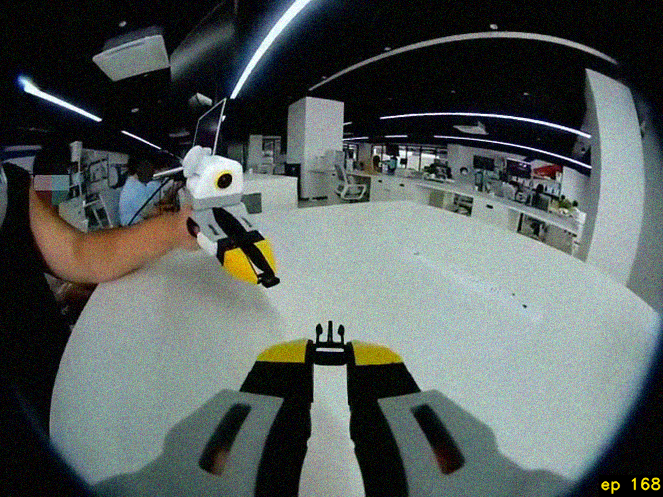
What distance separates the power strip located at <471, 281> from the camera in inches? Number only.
11.7
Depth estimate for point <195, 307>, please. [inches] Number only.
8.9
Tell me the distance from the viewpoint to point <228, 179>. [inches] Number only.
10.0
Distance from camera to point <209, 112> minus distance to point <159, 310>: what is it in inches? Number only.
18.3
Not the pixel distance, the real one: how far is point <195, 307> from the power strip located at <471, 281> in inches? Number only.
15.8
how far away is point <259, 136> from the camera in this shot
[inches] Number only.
193.0
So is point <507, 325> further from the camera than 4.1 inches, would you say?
Yes.
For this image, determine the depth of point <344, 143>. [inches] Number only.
203.5
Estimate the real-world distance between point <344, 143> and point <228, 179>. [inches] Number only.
219.2
